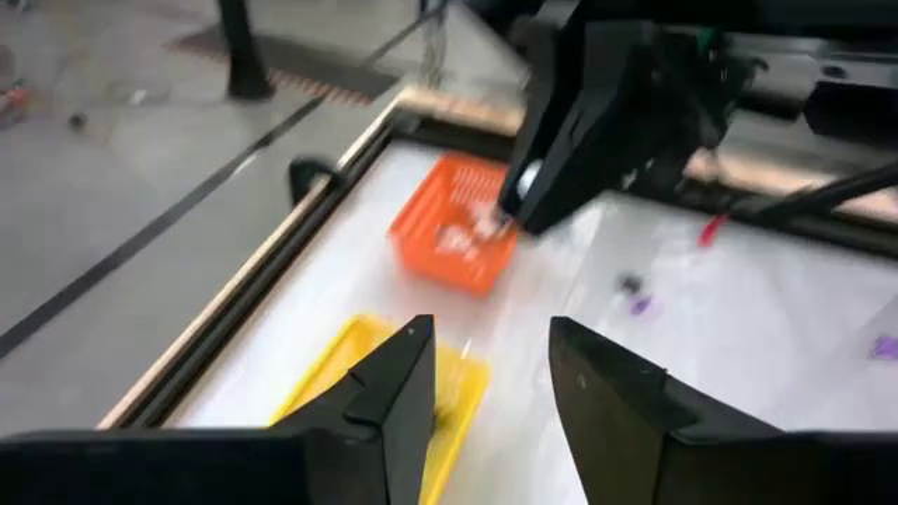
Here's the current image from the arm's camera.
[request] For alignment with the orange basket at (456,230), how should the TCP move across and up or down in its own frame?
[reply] You'd move 0.3 in to the left and 3.4 in down.
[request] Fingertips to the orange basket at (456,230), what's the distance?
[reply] I'd put it at 15.1 in.
